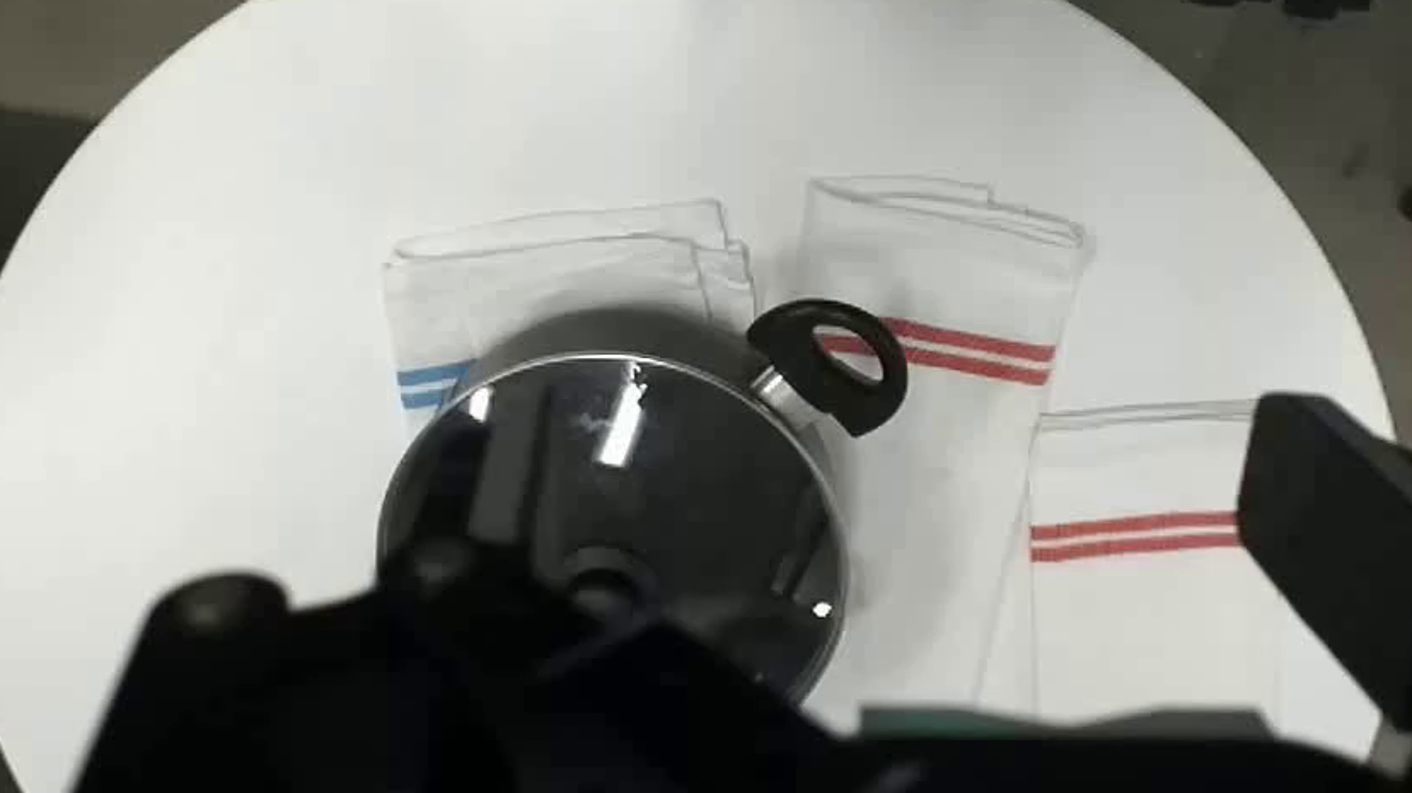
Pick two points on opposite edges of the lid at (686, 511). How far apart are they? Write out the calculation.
Physical size ~ 24.1 cm
Edges: (423, 431), (844, 560)
Apparent size = sqrt((844 - 423)**2 + (560 - 431)**2) = 440 px
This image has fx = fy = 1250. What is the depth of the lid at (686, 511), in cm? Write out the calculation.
Distance = focal length * physical size / apparent size = 1250 * 24.1 / 440 = 68.5 cm
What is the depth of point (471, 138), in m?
0.71
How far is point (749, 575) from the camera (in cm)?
70.1
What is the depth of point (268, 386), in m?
0.77
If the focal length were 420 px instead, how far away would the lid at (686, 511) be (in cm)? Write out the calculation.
Distance = focal length * physical size / apparent size = 420 * 24.1 / 440 = 23.0 cm
